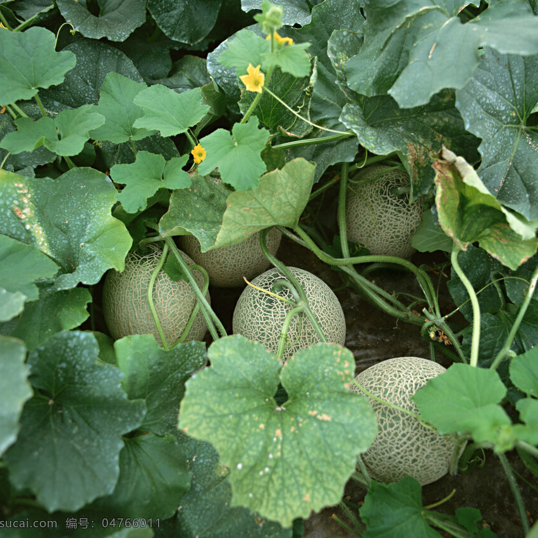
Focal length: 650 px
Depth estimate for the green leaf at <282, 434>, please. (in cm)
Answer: Its depth is about 67.5 centimetres.
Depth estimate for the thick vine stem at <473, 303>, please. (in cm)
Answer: Its depth is about 75.2 centimetres.
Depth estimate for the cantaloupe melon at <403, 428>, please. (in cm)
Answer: Its depth is about 74.7 centimetres.
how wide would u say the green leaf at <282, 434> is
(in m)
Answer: Looks like 0.197 metres.
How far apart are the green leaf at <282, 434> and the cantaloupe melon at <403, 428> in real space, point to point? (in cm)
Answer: Estimated: 15.6 centimetres.
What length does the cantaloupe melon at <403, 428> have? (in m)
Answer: Roughly 0.148 metres.
